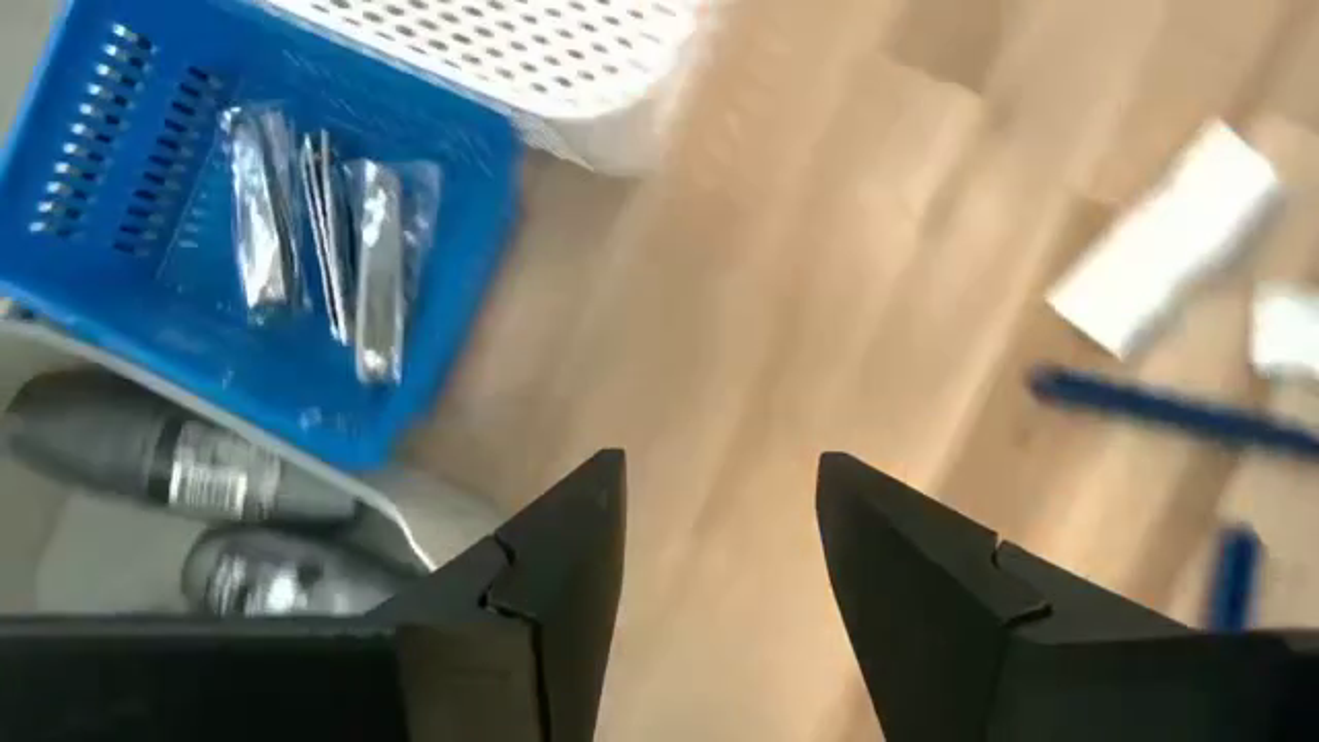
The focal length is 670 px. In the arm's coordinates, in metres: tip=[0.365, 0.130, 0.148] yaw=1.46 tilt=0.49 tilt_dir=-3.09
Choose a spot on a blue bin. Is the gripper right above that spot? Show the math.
Blue bin: at (248, 207)
Where the gripper would land: (726, 480)
Gap right in the picture ≈ -0.174 m
Gap up in the picture ≈ 0.101 m
Picture right, in the arm's axes = (cos(yaw), sin(yaw)) = (cos(1.46), sin(1.46)) = (0.111, 0.994)
Picture up, in the arm's axes = (-sin(yaw), cos(yaw)) = (-0.994, 0.111)
Move = gap right × picture right + gap up × picture up = -0.174 × (0.111, 0.994) + 0.101 × (-0.994, 0.111) = (-0.120, -0.162) m
Goal = tip + move = (0.365, 0.130) + (-0.120, -0.162) = (0.245, -0.032) m
Length of the move = √((-0.120)² + (-0.162)²) = 0.202 m
Lined up (within 0.02 m)? 0.202 ≥ 0.02, so no
